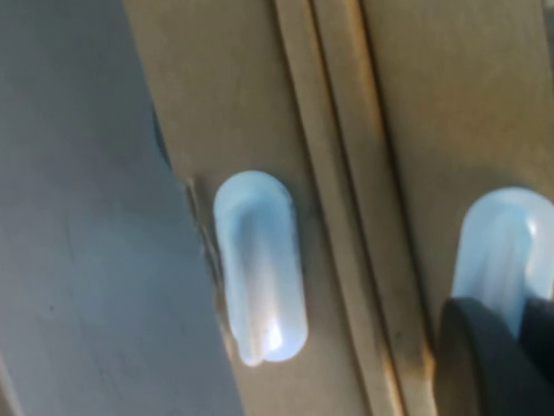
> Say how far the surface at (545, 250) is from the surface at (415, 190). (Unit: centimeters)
2.2 cm.
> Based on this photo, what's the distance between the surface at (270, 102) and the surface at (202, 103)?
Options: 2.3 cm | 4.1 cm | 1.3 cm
1.3 cm
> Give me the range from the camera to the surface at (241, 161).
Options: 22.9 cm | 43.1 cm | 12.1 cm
12.1 cm
